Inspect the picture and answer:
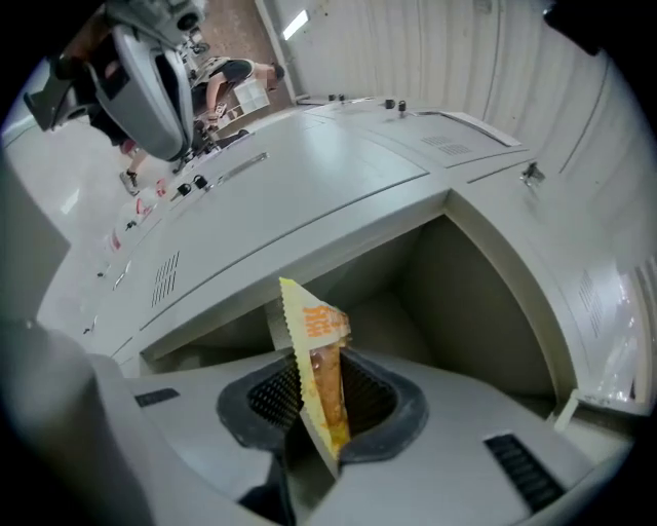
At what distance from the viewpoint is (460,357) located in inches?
9.35

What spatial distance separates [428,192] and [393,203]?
40 millimetres

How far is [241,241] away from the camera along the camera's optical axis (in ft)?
0.459

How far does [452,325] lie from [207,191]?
1.696 ft

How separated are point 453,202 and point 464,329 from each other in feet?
0.684

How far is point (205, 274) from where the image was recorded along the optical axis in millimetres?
132

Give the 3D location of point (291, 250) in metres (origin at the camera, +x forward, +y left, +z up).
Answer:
(0.122, 0.030, 0.013)

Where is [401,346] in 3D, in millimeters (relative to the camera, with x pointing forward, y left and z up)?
(399, -213, -236)

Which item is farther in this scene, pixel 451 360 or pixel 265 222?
pixel 451 360

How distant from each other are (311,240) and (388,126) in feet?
0.888

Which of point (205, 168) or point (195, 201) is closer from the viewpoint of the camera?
point (195, 201)

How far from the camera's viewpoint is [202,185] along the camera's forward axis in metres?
0.224

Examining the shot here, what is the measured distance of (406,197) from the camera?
0.125 metres

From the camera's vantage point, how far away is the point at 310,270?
0.128 m

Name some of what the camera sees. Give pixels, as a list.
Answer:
- yellow snack packet (313, 376)

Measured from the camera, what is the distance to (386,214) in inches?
4.73

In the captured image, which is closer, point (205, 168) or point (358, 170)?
point (358, 170)

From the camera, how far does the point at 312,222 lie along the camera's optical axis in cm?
13.1
